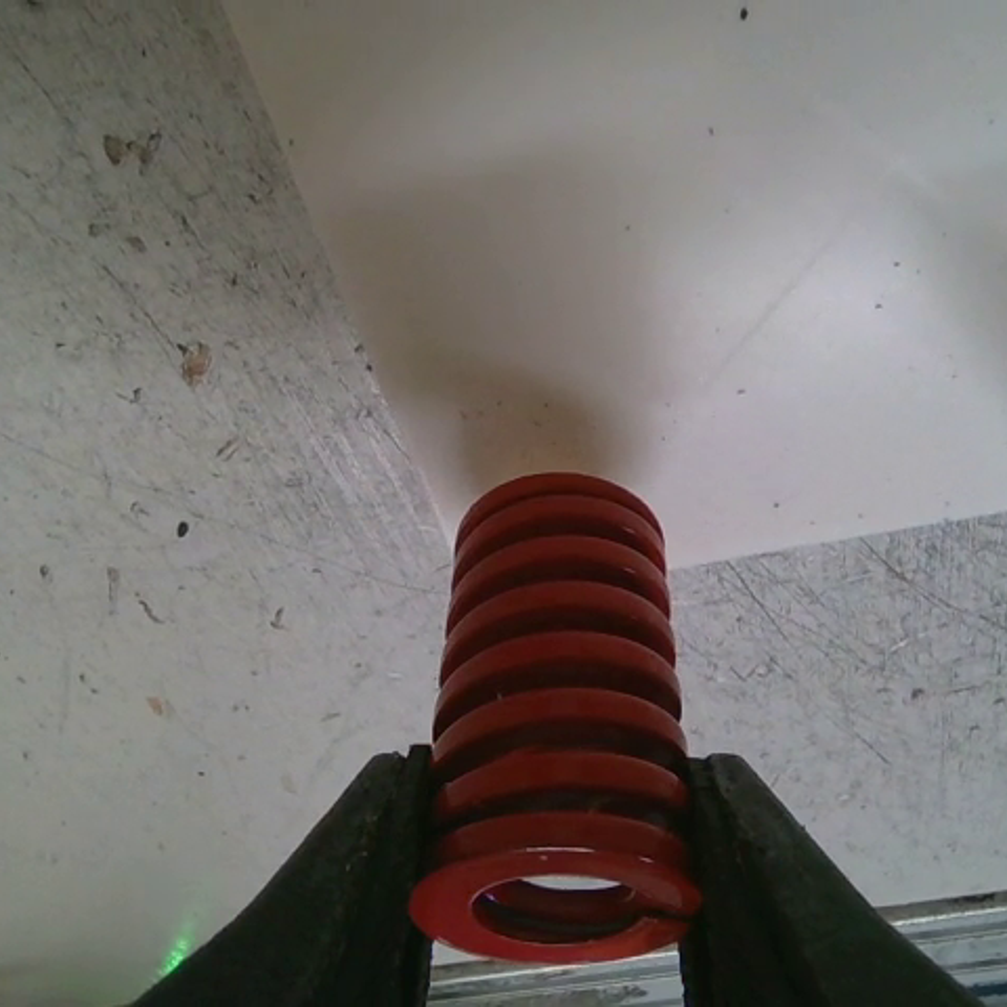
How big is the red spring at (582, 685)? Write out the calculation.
True span ~ 5.8 cm
Edges: (548, 962), (607, 483)
Apparent span = sqrt((607 - 548)**2 + (962 - 483)**2) = 483 px
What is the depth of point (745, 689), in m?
0.184
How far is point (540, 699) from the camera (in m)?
0.086
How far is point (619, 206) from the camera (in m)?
0.108
